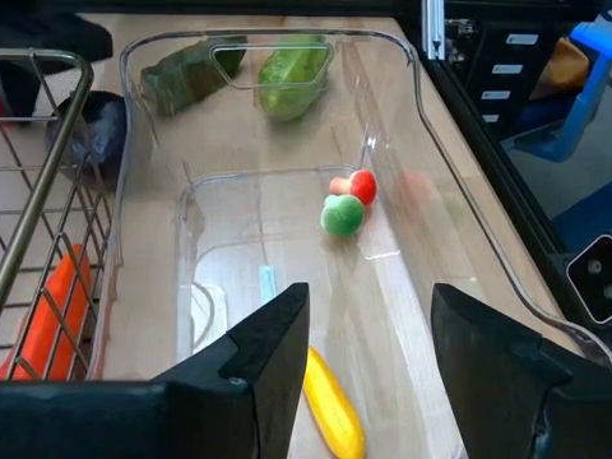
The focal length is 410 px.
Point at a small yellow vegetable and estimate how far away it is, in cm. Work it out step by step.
Location: (330, 406)
Opposite edges: (312, 413), (345, 398)
Size in the image = √((345 - 312)² + (413 - 398)²) = 36 px
Real size ≈ 1.9 cm
Distance = focal length · real size / size in the image = 410 · 1.9 / 36 = 21.6 cm
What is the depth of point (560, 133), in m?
1.037
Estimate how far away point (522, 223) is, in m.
0.313
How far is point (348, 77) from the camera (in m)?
0.443
